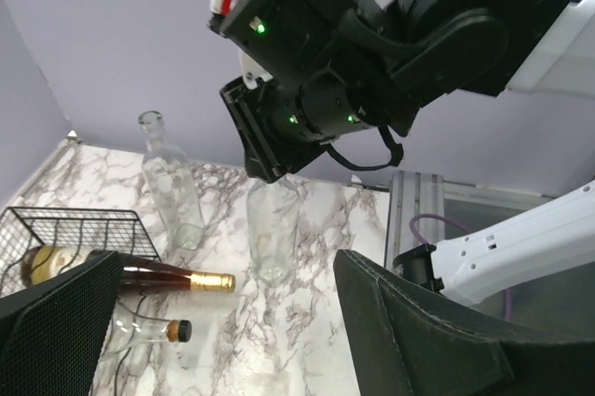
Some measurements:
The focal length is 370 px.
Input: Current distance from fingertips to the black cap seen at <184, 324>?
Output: Roughly 0.366 m
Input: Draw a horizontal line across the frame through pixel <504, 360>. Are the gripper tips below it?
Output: Nope
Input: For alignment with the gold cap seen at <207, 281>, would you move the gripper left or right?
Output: Left
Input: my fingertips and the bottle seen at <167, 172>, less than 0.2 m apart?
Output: Nope
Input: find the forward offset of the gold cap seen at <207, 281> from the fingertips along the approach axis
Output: Roughly 0.190 m
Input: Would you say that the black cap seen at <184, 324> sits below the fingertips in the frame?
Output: Yep
